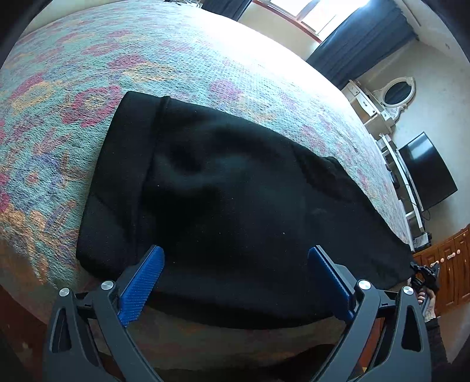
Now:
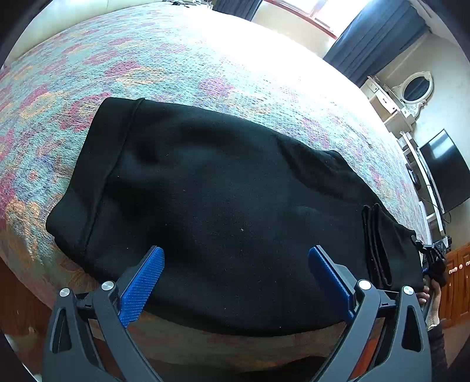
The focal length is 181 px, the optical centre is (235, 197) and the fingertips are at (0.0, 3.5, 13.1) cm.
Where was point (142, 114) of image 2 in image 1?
[172, 113]
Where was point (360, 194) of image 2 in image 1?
[354, 196]
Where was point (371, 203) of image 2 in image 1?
[363, 204]
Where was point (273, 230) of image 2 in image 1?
[299, 232]
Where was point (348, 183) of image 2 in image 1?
[345, 186]
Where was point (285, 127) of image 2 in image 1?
[290, 134]
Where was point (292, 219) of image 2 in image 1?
[312, 221]
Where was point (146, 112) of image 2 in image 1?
[175, 111]
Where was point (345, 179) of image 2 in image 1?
[342, 182]
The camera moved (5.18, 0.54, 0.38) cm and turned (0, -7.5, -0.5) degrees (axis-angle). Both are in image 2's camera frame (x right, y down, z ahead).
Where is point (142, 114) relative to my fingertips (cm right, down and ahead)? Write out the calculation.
In image 1: (172, 113)
Lens distortion: too large to triangulate
Depth by eye: about 14.1 cm
Right of the camera: about -8.8 cm
Down from the camera: about -7.9 cm
From the fingertips = (right, down, depth) - fingertips = (-8.8, -7.9, 14.1) - (0.0, 3.5, 13.1) = (-8.8, -11.4, 1.0) cm
Would the fingertips close on that exact spot? no
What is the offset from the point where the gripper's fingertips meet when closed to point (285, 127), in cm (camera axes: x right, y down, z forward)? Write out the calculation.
In image 1: (290, 134)
Lens distortion: small
With the camera's turn undone = (290, 134) rotated by (0, 7.5, 0.5) degrees = (318, 131)
Parallax in x = 318 - 285 = 33 px
Pixels from centre = 318 - 235 = 83 px
Depth = (focal length * move right - pixels from centre * move ahead) / parallax = (181 * 5.18 - 83 * 0.38) / 33 = (937.58 - 31.54) / 33 = 906.04 / 33 = 27.5 cm
Right of the camera: about 8.3 cm
Down from the camera: about -11.6 cm
From the fingertips = (right, down, depth) - fingertips = (8.3, -11.6, 27.5) - (0.0, 3.5, 13.1) = (8.3, -15.1, 14.4) cm
Would the fingertips close on that exact spot? no
